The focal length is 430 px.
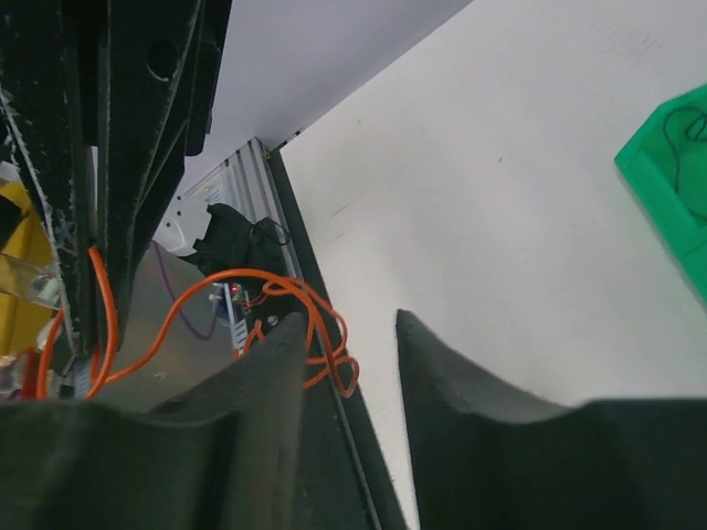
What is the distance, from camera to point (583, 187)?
0.453m

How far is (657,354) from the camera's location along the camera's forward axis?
362mm

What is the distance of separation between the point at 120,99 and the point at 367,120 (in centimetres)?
60.2

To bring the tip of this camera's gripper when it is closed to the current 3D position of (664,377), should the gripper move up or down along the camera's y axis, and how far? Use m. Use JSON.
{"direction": "down", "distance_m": 0.071}

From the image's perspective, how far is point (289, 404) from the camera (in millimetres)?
111

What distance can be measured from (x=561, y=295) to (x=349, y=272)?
0.845 feet

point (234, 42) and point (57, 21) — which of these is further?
point (234, 42)

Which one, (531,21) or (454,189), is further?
(531,21)

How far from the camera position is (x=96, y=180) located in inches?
4.55

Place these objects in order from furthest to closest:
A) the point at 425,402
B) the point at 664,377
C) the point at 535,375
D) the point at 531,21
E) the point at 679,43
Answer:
1. the point at 531,21
2. the point at 679,43
3. the point at 535,375
4. the point at 664,377
5. the point at 425,402

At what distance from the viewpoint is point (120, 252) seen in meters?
0.120

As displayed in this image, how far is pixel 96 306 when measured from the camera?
124 mm

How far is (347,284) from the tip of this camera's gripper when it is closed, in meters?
0.412

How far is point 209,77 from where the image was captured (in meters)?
0.146

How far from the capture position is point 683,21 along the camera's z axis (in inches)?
18.56

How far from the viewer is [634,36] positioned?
494 millimetres

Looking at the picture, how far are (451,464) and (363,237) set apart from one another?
515mm

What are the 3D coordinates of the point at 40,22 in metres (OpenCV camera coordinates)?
(-0.071, -0.056, 0.096)

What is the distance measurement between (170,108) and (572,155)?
0.470 metres

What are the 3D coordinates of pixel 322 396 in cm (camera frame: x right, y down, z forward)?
(-3.9, 14.9, 51.0)

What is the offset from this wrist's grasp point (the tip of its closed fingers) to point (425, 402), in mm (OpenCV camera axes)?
(17, 10, -58)

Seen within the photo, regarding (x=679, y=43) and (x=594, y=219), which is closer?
(x=594, y=219)

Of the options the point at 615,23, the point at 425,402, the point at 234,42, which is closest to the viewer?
the point at 425,402

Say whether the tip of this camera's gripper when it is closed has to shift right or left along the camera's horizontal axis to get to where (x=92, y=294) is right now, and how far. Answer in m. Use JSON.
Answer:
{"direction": "left", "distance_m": 0.073}

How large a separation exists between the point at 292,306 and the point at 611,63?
488 mm

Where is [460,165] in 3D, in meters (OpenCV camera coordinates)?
(0.134, -0.135, 0.547)

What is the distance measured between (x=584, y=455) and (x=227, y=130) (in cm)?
84.0
